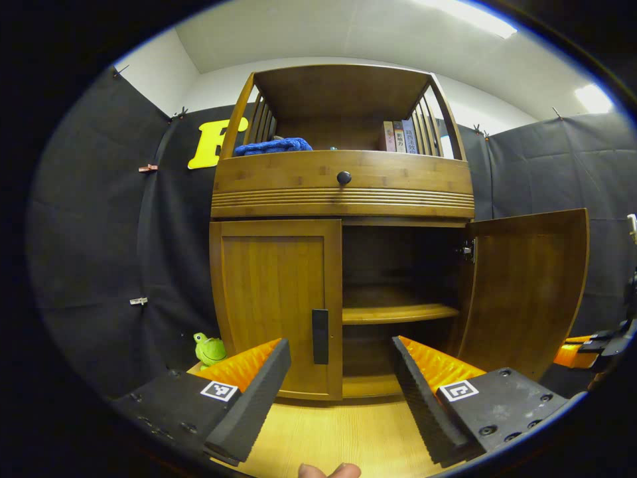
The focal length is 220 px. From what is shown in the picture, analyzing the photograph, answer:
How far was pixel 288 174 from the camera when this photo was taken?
0.424 m

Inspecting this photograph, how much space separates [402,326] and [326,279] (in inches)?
21.80

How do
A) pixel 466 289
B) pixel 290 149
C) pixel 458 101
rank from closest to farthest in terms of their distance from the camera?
1. pixel 466 289
2. pixel 290 149
3. pixel 458 101

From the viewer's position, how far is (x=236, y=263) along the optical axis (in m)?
0.433

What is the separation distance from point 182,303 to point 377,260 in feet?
3.202

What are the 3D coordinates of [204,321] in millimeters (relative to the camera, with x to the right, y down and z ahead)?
(-607, 477, 913)

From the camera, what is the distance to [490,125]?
3.138 ft

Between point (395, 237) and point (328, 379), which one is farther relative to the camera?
point (395, 237)

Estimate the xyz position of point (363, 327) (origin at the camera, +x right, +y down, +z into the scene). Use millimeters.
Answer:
(171, 401, 763)

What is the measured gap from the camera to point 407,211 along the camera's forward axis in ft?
1.283

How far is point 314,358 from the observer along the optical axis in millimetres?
380

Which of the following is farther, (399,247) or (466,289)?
(399,247)

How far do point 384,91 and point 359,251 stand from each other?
706 mm

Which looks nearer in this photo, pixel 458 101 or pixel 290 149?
pixel 290 149

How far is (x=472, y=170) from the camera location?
0.975m

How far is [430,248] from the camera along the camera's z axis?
598 millimetres

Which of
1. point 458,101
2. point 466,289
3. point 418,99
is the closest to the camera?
point 466,289

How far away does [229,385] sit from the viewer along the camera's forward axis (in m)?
0.073

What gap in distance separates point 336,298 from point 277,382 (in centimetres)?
31.6

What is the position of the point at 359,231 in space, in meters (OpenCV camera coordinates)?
(0.151, -0.032, 0.776)

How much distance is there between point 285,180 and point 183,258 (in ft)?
2.601

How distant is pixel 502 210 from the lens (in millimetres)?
926

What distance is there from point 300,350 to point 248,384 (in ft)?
1.304
